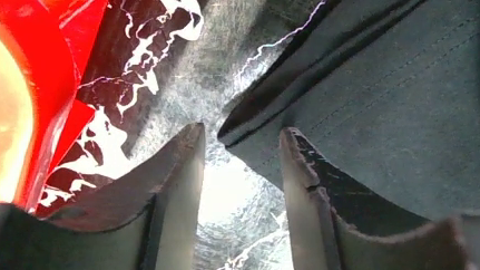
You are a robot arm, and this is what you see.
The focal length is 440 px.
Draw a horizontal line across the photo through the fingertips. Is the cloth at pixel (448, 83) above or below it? In the photo, the cloth at pixel (448, 83) is above the fingertips.
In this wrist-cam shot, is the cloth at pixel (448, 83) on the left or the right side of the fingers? Right, that's it.
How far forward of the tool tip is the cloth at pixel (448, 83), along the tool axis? About 1.0 cm.
